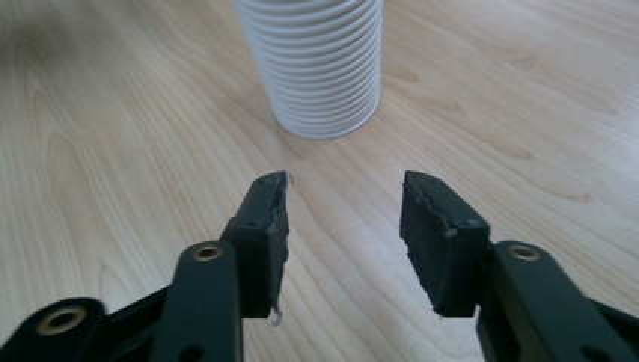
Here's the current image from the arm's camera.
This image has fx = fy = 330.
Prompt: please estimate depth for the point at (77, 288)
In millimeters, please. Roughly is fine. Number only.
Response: 177

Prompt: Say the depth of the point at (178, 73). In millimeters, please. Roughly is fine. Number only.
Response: 254

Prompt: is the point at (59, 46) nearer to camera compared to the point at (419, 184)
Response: No

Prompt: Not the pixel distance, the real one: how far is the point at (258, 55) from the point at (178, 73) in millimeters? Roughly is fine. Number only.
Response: 121

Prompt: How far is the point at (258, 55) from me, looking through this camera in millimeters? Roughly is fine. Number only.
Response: 164

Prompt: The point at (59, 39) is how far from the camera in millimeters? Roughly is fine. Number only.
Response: 302

